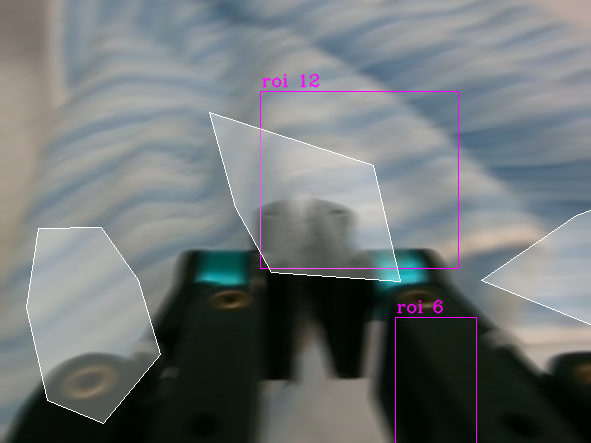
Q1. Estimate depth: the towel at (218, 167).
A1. 7 inches

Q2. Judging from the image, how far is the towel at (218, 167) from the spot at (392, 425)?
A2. 5 inches

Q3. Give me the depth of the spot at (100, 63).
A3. 8 inches

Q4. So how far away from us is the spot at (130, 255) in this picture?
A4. 6 inches

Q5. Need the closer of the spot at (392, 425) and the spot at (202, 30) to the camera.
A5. the spot at (392, 425)

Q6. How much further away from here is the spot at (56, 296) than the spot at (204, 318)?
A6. 3 inches

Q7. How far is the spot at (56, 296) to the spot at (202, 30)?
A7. 7 inches

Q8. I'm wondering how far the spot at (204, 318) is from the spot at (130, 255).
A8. 4 inches

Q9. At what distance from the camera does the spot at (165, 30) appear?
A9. 9 inches

